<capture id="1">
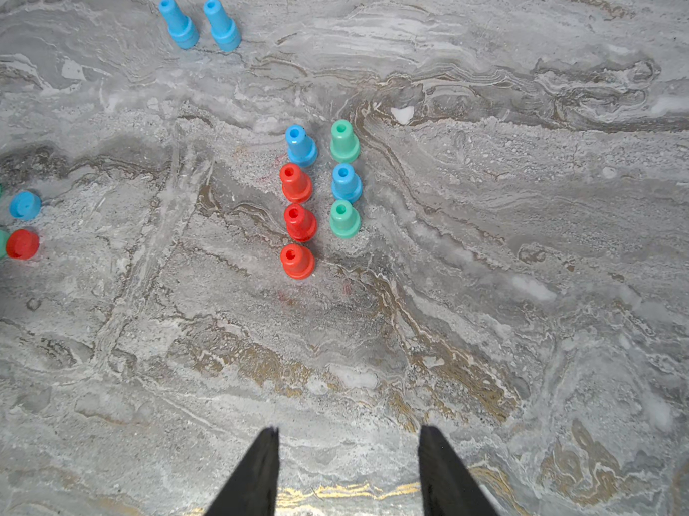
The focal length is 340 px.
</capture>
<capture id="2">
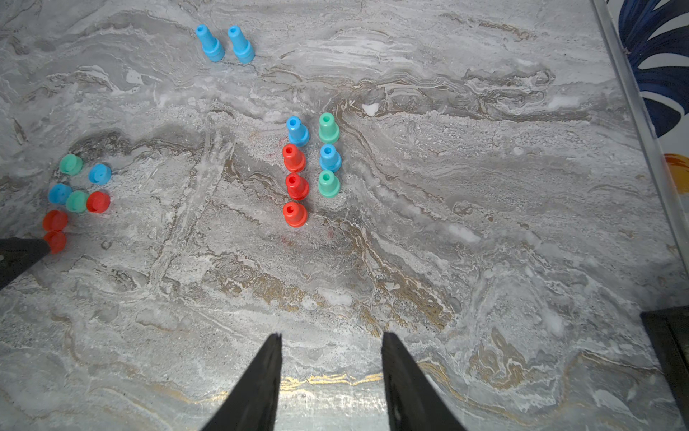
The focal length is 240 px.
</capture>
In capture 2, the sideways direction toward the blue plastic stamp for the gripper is left.
